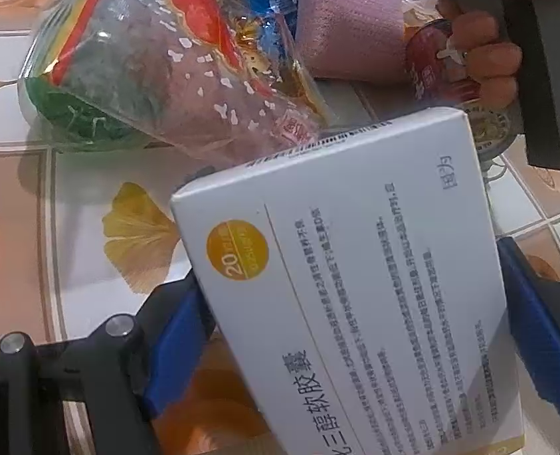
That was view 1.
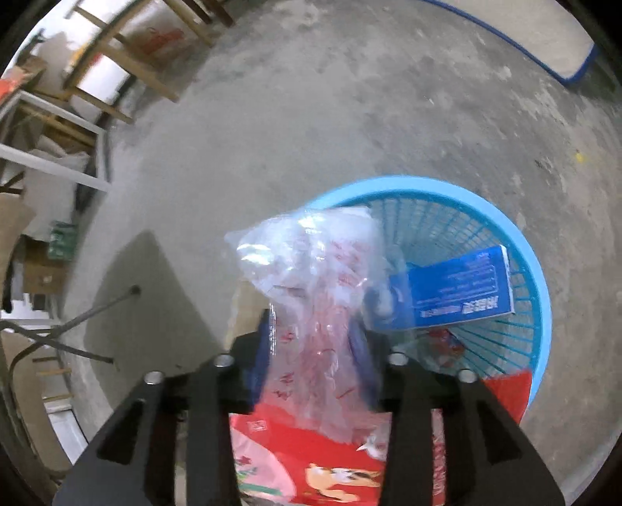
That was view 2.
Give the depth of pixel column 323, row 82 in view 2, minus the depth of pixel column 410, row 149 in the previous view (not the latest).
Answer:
32.1 cm
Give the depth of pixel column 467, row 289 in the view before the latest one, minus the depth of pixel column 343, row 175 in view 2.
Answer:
-28.2 cm
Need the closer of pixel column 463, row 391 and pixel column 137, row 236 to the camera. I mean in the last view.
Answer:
pixel column 463, row 391
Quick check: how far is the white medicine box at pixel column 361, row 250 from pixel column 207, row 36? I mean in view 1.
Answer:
approximately 10.8 cm
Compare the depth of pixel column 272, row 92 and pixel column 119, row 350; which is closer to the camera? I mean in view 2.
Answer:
pixel column 272, row 92
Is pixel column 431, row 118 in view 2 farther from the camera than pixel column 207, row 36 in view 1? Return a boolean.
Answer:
true
